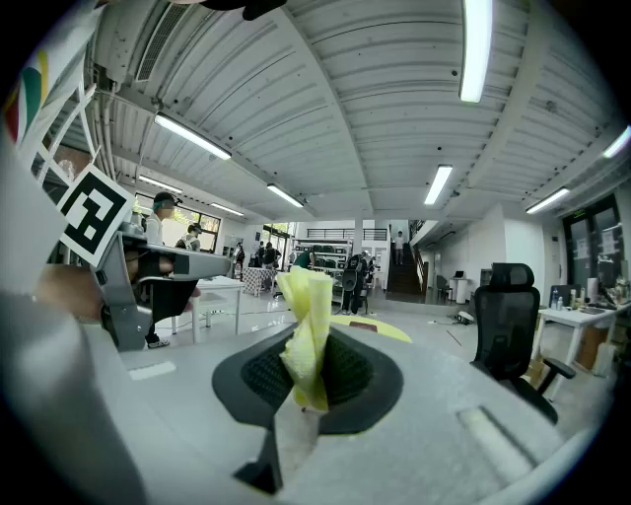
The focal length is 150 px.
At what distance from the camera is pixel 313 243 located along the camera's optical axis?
4513 millimetres

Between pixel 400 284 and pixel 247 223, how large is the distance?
616.4cm

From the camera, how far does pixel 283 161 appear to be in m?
2.474

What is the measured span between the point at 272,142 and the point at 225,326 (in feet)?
9.553

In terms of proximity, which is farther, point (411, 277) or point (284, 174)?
point (411, 277)

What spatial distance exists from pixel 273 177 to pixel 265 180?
225 mm

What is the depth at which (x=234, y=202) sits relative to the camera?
4191 mm

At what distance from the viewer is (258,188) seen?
3.545m

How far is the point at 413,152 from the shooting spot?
1747 mm

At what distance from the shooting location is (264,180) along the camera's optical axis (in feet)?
9.441

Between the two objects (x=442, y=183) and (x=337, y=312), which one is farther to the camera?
(x=337, y=312)

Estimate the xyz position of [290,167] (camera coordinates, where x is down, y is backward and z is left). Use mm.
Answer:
(-1598, -2649, 435)

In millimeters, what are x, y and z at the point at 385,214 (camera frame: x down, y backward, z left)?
(-1031, -4060, -2127)

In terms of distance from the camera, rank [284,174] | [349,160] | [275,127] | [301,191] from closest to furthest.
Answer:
[275,127] → [349,160] → [284,174] → [301,191]

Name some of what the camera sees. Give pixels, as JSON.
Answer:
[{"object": "table", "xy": [393, 333]}]

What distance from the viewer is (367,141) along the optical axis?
1.780 metres

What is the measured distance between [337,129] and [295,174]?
1.401 meters

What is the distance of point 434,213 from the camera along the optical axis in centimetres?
337.1
